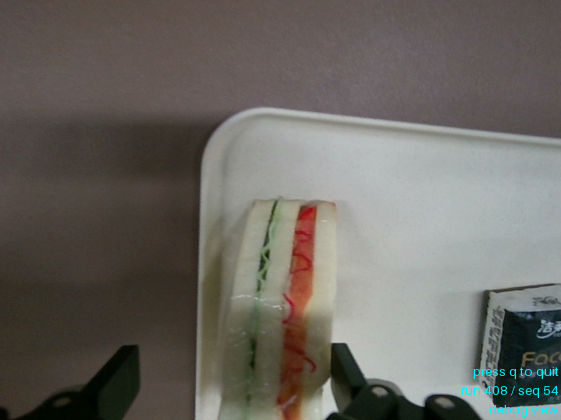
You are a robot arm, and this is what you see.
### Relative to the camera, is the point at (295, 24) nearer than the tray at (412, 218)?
yes

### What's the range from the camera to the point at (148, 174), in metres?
0.194

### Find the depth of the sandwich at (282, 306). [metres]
0.140

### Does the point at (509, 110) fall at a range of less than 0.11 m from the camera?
no

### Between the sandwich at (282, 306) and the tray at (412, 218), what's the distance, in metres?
0.108

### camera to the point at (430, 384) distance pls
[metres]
0.240

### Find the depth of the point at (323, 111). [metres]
0.188

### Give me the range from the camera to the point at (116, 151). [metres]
0.190

